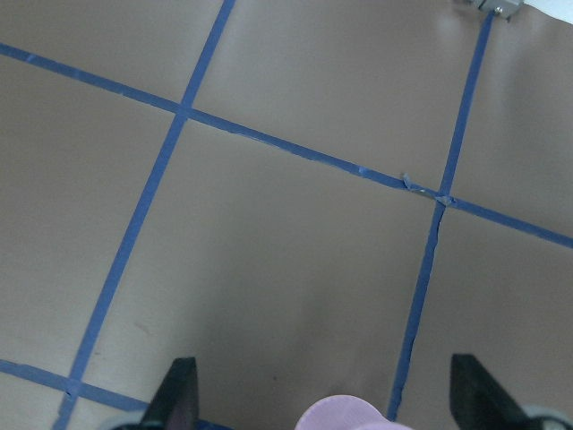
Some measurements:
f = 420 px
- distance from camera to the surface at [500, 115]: 0.407 m
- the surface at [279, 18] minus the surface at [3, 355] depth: 0.091 m
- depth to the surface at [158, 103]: 0.370 m
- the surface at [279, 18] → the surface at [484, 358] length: 0.363 m
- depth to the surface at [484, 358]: 0.353 m
